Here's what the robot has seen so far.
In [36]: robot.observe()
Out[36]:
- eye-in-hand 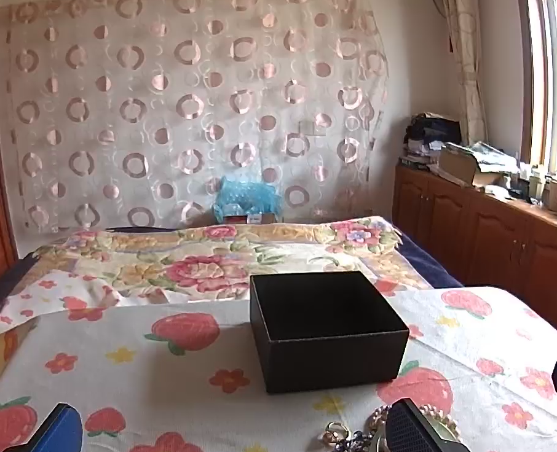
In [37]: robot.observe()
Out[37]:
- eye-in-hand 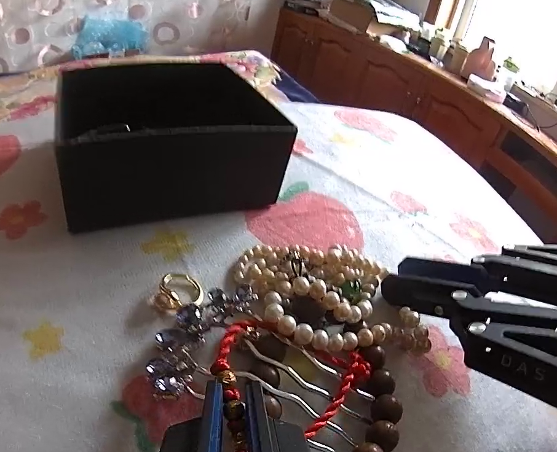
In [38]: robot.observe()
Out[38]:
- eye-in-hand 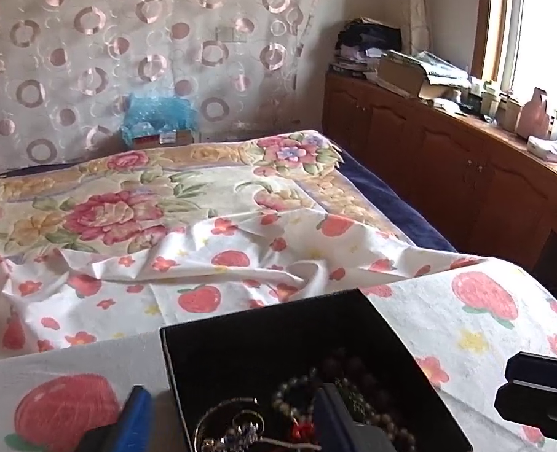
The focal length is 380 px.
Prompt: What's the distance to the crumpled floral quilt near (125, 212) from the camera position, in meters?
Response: 0.95

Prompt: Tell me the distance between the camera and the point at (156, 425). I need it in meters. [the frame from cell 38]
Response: 0.20

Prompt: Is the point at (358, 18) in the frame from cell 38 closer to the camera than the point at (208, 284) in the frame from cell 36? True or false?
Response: False.

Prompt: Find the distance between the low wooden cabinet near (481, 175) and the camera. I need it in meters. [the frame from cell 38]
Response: 1.33

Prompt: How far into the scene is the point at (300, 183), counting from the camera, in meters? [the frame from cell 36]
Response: 2.31

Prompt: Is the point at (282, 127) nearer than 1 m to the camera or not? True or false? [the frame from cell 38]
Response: False.

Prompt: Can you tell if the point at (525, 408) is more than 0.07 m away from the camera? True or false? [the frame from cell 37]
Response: True.

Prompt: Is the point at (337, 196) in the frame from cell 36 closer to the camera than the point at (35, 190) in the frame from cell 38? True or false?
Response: False.

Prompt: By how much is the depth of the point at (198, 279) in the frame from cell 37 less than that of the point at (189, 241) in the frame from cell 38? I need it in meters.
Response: 0.65

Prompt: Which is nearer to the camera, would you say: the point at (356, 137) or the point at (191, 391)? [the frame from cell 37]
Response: point at (191, 391)

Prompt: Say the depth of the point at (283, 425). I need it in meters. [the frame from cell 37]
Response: 0.09

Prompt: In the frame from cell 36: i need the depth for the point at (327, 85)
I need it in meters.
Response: 2.17

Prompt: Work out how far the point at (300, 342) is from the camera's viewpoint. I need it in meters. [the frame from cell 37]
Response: 0.15

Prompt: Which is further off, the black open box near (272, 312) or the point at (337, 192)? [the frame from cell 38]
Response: point at (337, 192)

